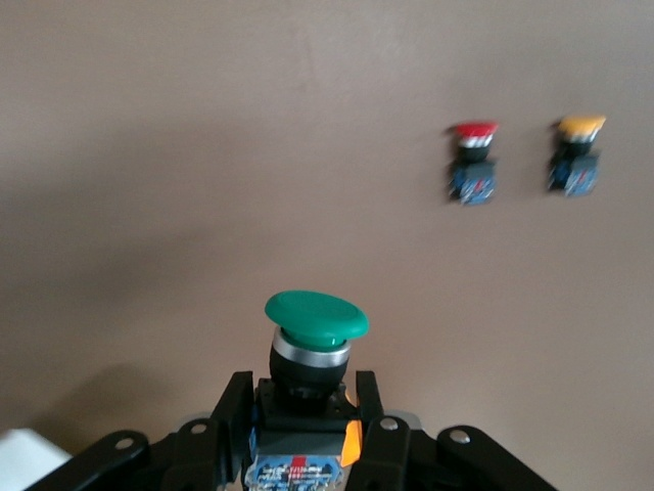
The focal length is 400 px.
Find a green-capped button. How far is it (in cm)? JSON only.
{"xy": [315, 317], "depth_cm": 13.2}
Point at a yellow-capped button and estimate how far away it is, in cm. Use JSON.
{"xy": [578, 153], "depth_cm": 41.2}
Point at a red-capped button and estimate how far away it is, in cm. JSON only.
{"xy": [472, 165], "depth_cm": 38.7}
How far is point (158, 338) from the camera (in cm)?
40.6
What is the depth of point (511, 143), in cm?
41.3
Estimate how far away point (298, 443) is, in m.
0.135
